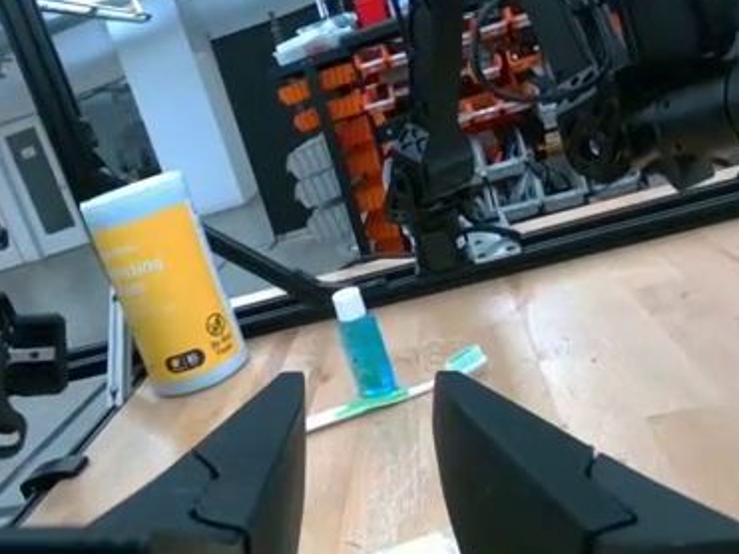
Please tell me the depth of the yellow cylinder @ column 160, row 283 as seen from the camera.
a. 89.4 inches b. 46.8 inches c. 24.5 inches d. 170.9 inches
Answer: c
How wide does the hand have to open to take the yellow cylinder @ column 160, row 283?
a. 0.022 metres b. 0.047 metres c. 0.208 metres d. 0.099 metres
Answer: d
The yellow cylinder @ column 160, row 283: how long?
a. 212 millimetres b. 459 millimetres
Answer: a
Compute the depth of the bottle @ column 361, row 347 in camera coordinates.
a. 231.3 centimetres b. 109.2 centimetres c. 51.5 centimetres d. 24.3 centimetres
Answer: c
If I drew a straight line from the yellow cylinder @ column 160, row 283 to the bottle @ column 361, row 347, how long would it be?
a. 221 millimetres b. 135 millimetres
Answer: a
